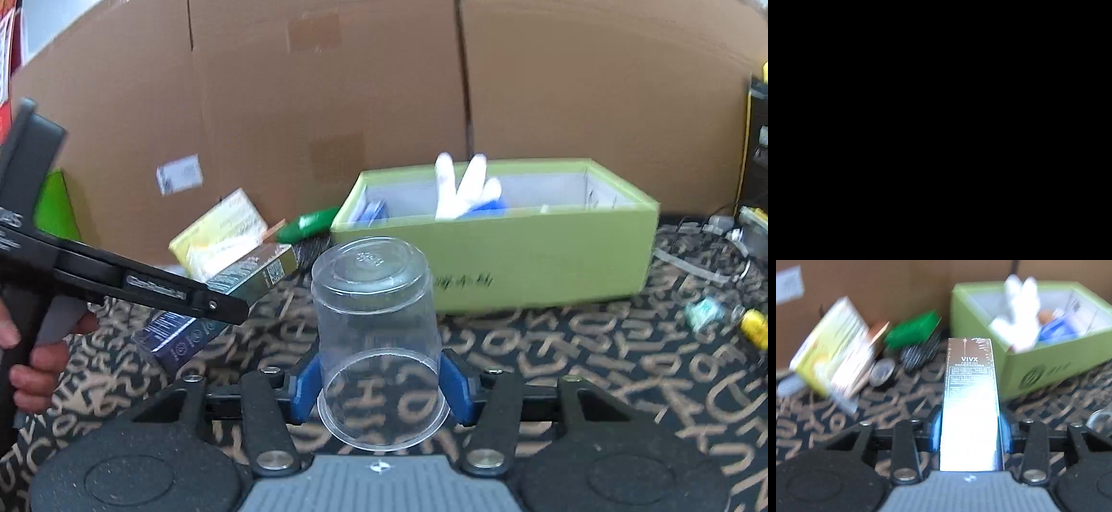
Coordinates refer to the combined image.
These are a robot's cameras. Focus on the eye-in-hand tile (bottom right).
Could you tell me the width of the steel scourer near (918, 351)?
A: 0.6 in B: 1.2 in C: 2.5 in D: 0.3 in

B

